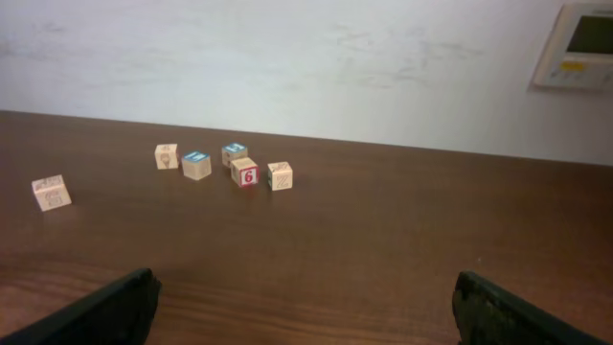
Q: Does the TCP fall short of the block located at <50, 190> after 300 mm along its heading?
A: no
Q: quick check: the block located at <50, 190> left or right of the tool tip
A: left
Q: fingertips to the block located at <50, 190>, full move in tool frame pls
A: left by 313 mm, down by 106 mm, forward by 260 mm
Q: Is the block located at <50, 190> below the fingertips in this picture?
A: no
